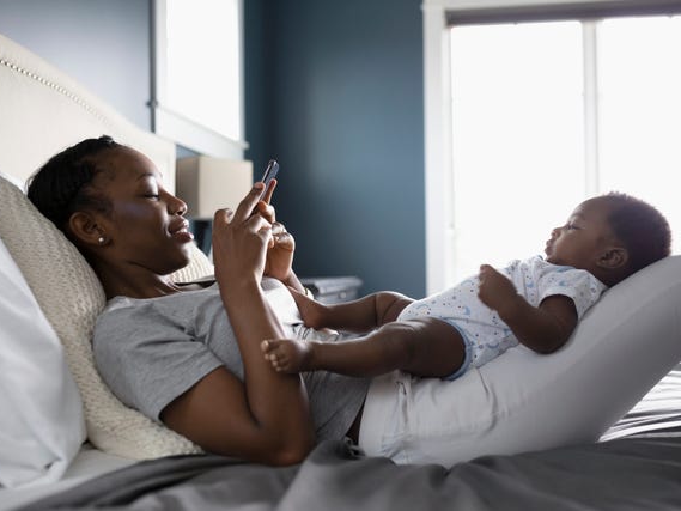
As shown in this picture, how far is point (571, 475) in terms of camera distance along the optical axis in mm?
841

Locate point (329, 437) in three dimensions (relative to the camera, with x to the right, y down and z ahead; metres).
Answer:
(-0.02, 0.29, 1.09)

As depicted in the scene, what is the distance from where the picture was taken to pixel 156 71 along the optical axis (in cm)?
291

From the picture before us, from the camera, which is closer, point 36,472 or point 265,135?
point 36,472

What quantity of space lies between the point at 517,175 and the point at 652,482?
3631 mm

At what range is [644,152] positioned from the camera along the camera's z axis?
4176 millimetres

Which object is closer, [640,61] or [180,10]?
[180,10]

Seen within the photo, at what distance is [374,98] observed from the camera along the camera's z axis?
4315 mm

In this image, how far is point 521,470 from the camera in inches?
34.4

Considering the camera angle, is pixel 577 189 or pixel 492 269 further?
pixel 577 189

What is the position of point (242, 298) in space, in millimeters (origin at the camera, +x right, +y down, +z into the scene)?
(-152, 67, 1040)

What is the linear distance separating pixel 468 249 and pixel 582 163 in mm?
898

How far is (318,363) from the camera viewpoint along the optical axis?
99 centimetres

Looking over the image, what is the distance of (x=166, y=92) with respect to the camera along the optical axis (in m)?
3.02

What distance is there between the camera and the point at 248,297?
1040mm

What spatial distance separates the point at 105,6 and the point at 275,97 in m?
1.97

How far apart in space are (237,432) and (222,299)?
0.23 m

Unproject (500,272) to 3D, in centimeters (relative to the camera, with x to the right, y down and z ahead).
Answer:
(30, 3, 126)

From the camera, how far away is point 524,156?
427 centimetres

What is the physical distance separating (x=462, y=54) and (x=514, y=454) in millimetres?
3791

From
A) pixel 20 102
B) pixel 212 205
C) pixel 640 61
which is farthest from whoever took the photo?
pixel 640 61

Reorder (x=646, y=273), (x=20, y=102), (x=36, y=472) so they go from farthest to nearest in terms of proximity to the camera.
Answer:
(x=20, y=102)
(x=646, y=273)
(x=36, y=472)

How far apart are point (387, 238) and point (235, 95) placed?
4.21 feet
